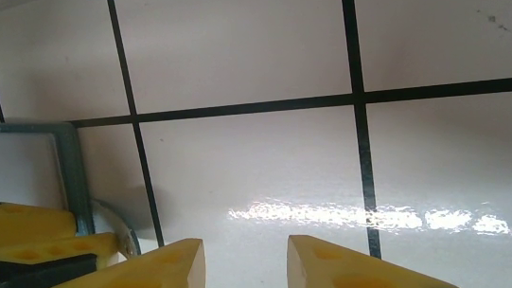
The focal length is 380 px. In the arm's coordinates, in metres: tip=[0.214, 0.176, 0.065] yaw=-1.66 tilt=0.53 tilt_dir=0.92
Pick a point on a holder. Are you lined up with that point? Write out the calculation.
Holder: pixel (67, 162)
Spot straight below the gripper: (309, 183)
Error right in the picture: about -0.124 m
Error up in the picture: about -0.004 m
Picture right, in the arm's axes = (cos(yaw), sin(yaw)) = (cos(-1.66), sin(-1.66)) = (-0.089, -0.996)
Picture up, in the arm's axes = (-sin(yaw), cos(yaw)) = (0.996, -0.089)
Move = error right * picture right + error up * picture up = -0.124 * (-0.089, -0.996) + (-0.004) * (0.996, -0.089) = (0.007, 0.124) m
New position = tip + move = (0.214, 0.176) + (0.007, 0.124) = (0.221, 0.300) m
Distance to move = sqrt(0.007^2 + 0.124^2) = 0.124 m
Lined up (within 0.02 m)? 0.124 >= 0.02, so no
